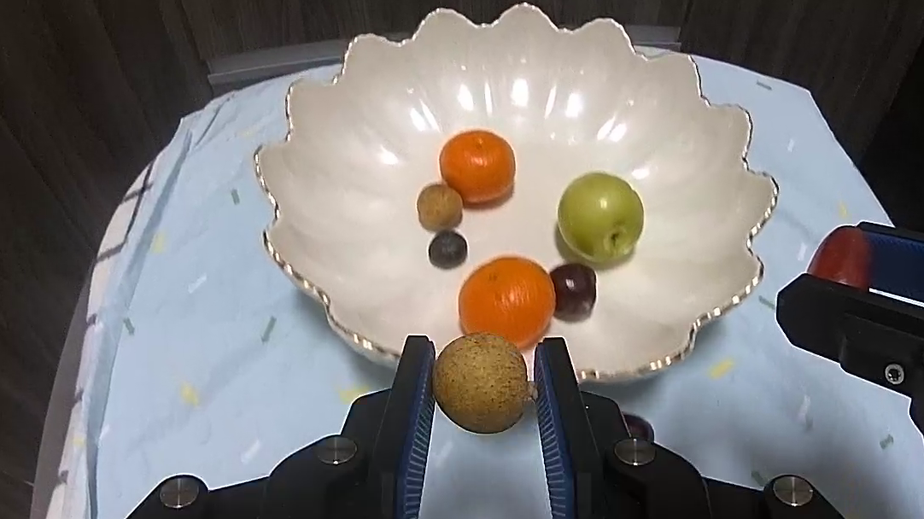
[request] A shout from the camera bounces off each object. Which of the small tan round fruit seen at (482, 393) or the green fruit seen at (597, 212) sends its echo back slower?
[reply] the green fruit
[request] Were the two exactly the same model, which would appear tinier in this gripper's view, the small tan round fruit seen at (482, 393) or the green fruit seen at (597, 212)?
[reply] the green fruit
